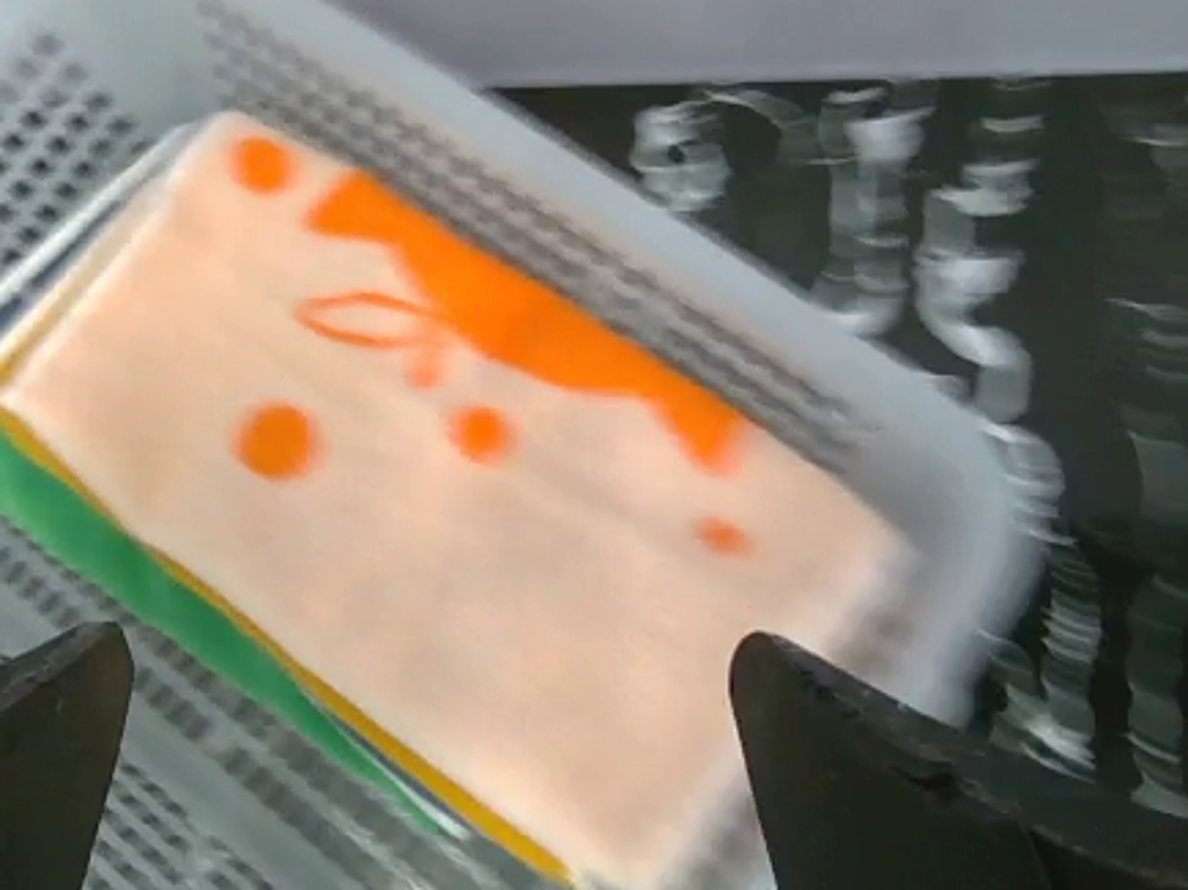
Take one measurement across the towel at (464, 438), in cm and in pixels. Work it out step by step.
Actual span ~ 13.1 cm
Endpoints: (301, 671), (563, 299)
Span in the image = sqrt((563 - 301)**2 + (671 - 299)**2) = 455 px
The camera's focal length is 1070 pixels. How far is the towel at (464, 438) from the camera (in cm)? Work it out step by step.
Depth = focal length * actual span / span in the image = 1070 * 13.1 / 455 = 30.8 cm
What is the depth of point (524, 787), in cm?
28.1
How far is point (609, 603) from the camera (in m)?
0.290
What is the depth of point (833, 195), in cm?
40.4
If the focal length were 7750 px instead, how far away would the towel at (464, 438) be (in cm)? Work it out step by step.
Depth = focal length * actual span / span in the image = 7750 * 13.1 / 455 = 223.1 cm
